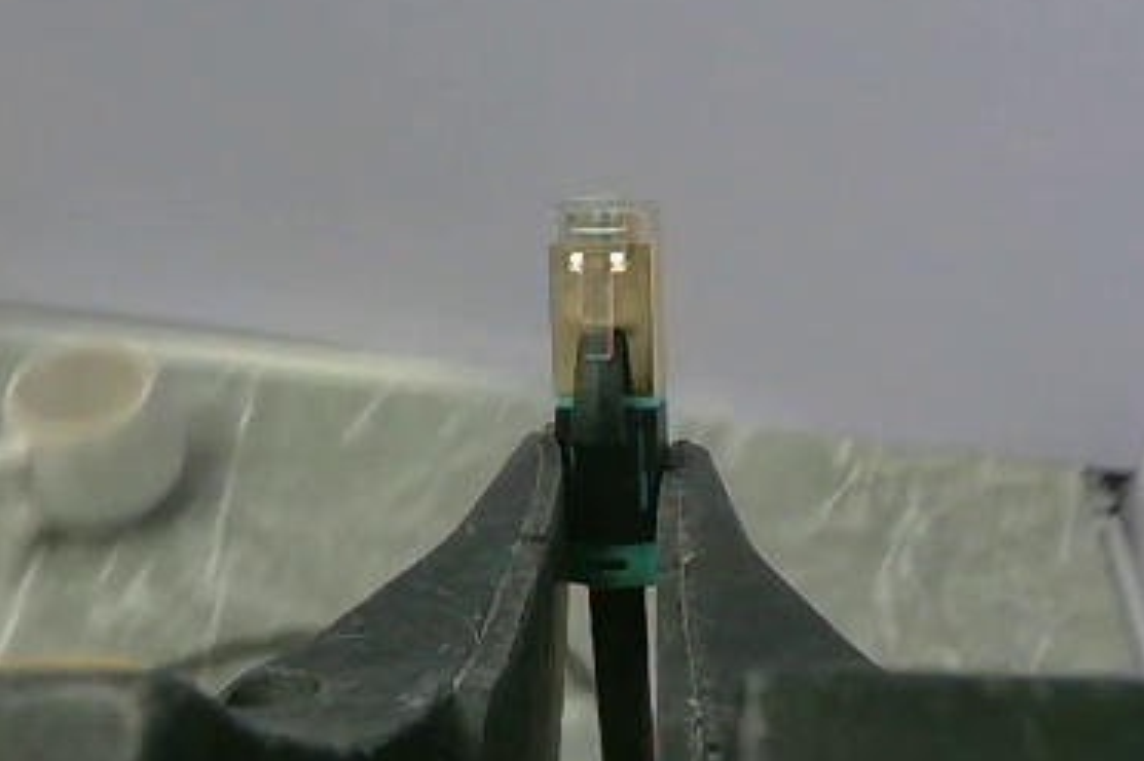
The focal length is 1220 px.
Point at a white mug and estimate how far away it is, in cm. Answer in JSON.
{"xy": [90, 448], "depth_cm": 66.1}
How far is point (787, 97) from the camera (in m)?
0.70
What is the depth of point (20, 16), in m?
0.70
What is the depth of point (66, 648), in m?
0.65
